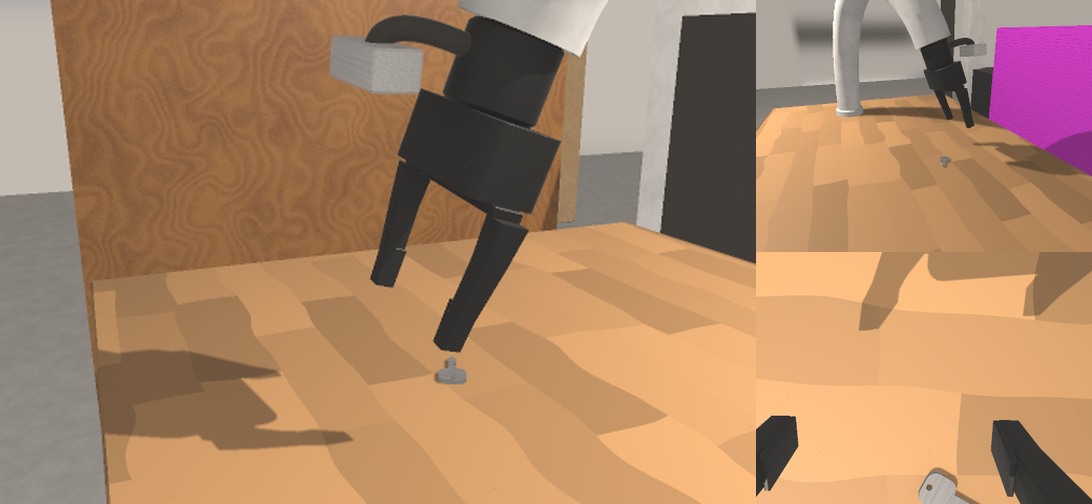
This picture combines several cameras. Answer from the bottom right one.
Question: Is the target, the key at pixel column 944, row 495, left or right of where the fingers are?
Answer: right

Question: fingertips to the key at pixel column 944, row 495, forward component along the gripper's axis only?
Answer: ~0.051m

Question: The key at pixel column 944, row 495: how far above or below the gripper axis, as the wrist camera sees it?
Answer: 0.072m down

